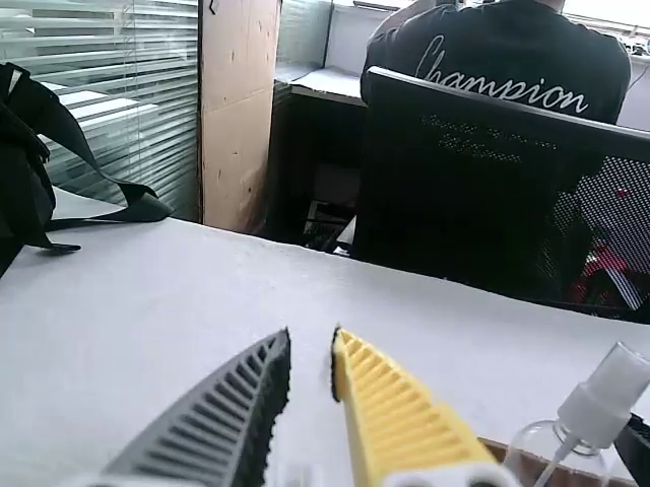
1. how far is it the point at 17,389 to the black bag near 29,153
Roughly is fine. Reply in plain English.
Roughly 225 mm.
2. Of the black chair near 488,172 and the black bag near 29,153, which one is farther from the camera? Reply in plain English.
That would be the black chair.
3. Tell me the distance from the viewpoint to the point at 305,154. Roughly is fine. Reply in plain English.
About 1861 mm.
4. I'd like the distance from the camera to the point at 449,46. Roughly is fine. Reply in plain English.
Roughly 812 mm from the viewpoint.
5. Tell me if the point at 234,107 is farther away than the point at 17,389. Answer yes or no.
Yes.
